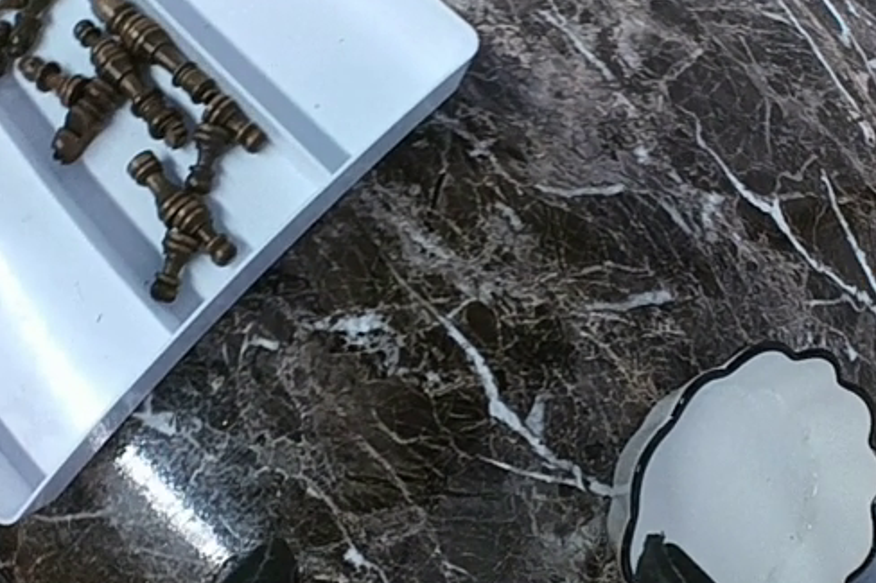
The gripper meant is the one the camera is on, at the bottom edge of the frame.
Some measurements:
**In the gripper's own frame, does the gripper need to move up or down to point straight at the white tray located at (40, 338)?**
The gripper should go down.

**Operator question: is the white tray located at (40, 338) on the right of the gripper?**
no

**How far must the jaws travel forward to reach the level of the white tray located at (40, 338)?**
Around 11.6 centimetres to go.

